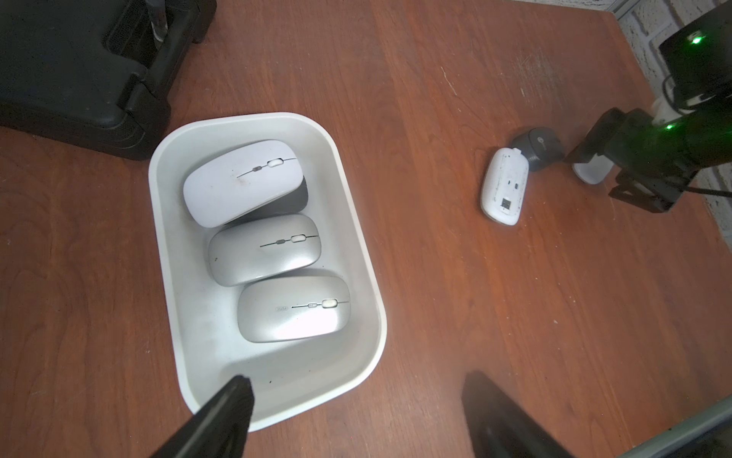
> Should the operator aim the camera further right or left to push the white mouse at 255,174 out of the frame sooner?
right
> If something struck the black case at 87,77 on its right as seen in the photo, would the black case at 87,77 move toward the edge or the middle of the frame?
the edge
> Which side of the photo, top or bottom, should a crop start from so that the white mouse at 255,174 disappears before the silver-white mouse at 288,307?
top
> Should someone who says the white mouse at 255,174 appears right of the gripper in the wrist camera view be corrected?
yes
